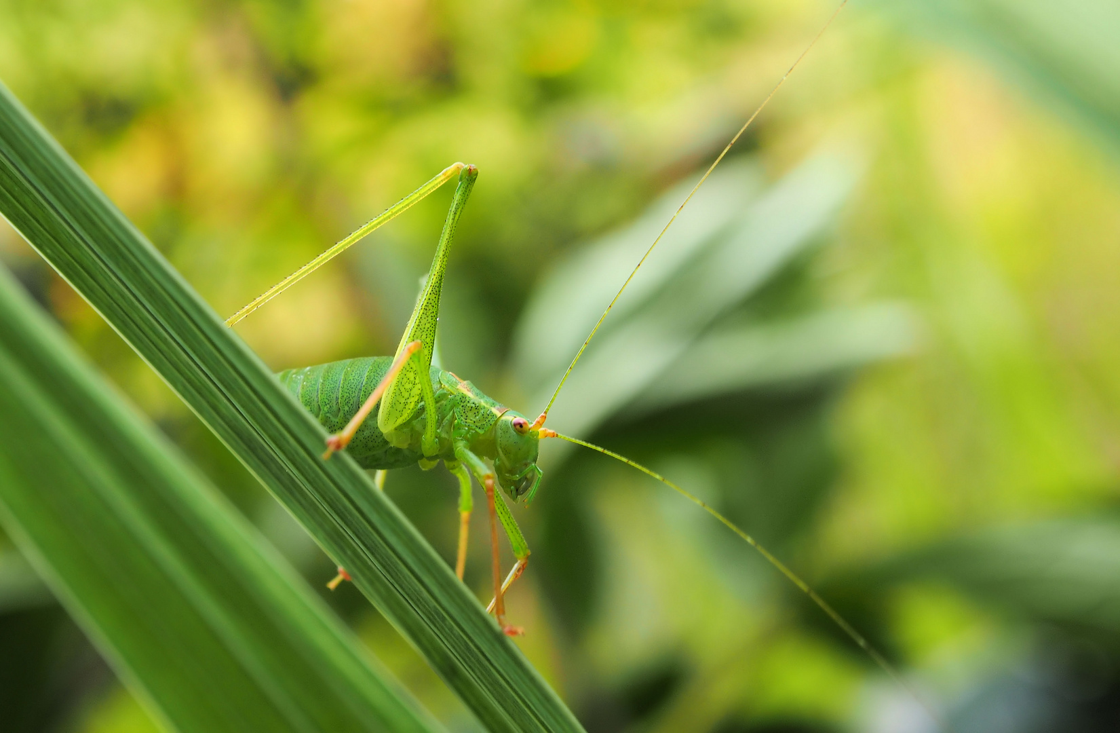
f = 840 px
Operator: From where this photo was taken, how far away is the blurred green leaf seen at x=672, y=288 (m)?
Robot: 0.084 m
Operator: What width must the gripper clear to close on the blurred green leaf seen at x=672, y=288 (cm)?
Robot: 2.0 cm
